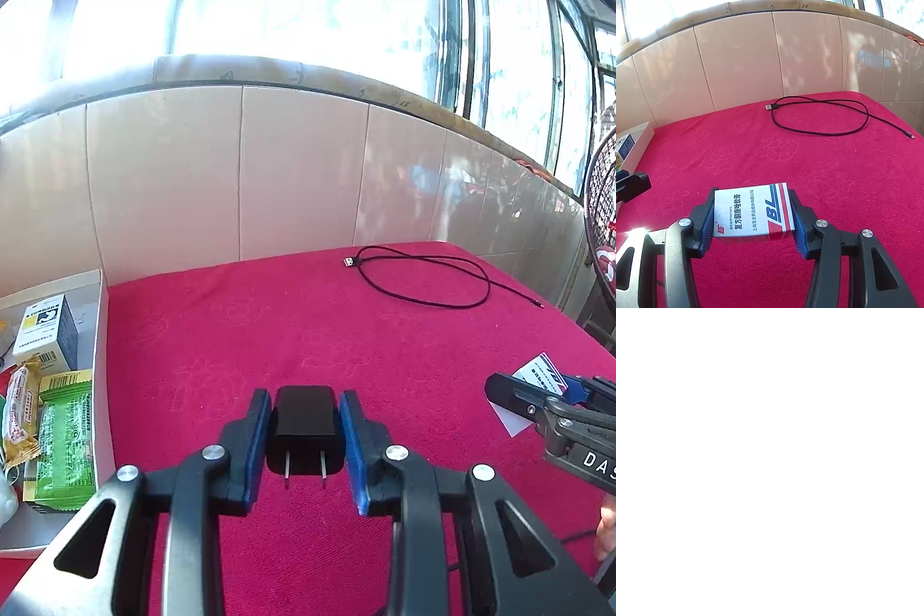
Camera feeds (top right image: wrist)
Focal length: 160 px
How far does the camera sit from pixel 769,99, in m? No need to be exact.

0.43 m

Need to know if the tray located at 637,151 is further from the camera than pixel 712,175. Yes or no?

Yes

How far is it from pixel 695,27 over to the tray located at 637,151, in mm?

335 mm

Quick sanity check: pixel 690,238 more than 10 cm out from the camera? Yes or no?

No

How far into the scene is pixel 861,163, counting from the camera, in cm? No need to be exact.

21 cm

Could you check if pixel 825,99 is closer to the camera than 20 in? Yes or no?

Yes

